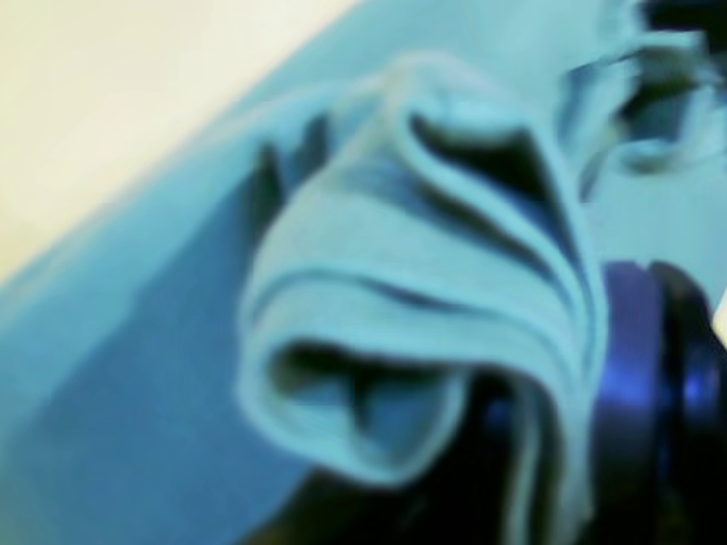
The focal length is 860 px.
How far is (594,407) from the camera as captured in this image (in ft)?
0.301

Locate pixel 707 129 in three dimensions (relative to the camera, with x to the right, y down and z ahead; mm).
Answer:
(166, -71, 403)

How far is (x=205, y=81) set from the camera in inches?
9.04

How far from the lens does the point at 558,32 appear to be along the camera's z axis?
34.4cm

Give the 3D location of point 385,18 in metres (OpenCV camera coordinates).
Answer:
(0.009, -0.077, 0.279)

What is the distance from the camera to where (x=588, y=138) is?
33.7 centimetres

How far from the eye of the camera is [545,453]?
90mm

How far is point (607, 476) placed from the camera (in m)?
0.091

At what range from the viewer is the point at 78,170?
0.660 ft

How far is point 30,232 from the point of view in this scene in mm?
190

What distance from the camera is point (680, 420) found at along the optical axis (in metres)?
0.090
